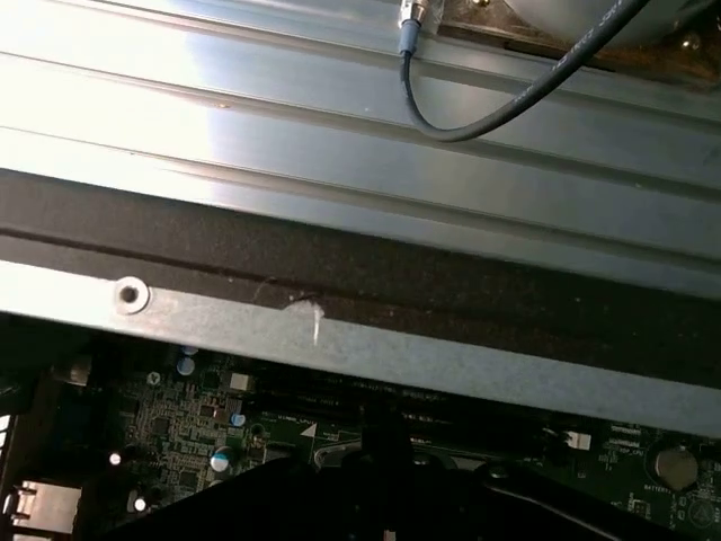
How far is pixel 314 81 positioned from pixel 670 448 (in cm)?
25.9

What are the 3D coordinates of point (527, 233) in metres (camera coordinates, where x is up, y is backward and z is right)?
(0.025, -0.247, 0.094)

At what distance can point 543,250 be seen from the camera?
247mm

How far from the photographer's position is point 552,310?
6.0 cm

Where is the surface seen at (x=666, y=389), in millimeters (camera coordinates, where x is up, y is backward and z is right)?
(-15, -61, 43)

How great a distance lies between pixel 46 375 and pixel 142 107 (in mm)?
146

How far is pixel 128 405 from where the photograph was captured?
0.664 feet

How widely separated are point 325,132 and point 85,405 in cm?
17.8

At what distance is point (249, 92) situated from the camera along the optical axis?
243mm

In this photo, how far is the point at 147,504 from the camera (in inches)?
7.54

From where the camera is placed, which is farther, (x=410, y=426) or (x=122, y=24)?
(x=122, y=24)

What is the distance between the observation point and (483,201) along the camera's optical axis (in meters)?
0.247

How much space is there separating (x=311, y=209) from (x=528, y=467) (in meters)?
0.168

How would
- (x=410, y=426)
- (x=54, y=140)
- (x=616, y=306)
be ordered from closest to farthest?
(x=616, y=306), (x=410, y=426), (x=54, y=140)

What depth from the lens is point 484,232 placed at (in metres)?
0.246

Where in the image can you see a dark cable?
[452,133]

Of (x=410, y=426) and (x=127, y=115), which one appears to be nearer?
(x=410, y=426)

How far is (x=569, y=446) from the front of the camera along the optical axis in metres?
0.198
